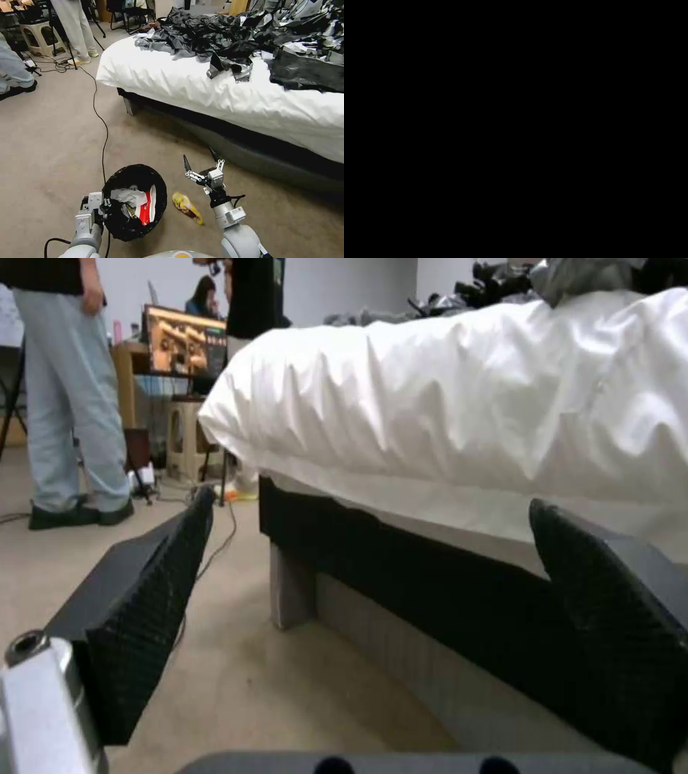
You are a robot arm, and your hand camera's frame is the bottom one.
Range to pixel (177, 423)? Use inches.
Approximately 96.0 in
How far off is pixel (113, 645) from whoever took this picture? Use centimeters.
Approximately 7.3 cm
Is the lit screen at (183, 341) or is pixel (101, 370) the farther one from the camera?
The lit screen at (183, 341)
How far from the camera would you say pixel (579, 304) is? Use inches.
Approximately 14.0 in
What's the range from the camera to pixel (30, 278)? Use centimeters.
Approximately 134.9 cm
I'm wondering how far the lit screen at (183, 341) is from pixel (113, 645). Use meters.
Approximately 2.538 m
